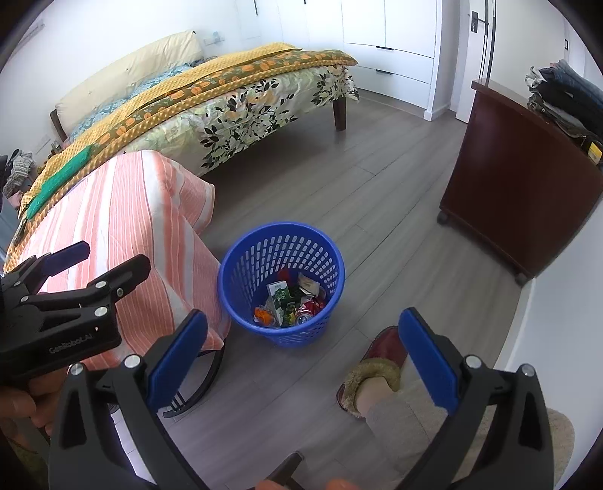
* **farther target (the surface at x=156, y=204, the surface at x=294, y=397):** the surface at x=294, y=397
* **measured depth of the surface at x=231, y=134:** 77.5 cm
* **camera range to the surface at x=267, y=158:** 110.8 cm
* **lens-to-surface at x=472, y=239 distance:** 74.7 cm
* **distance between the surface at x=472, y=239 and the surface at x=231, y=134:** 103.5 cm
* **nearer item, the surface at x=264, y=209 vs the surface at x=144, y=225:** the surface at x=144, y=225
